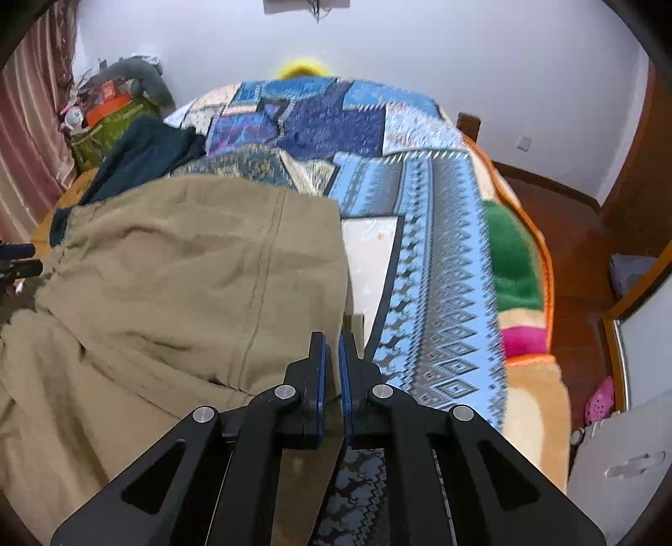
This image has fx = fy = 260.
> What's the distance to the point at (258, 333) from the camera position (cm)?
Looks like 14.2 cm.
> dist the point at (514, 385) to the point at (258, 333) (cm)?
I'd say 15.3 cm.
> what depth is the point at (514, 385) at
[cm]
The depth is 11.2 cm.
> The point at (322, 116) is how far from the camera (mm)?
It's 425 mm away.
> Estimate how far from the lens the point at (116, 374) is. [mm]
Approximately 114 mm.
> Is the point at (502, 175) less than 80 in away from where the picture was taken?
yes
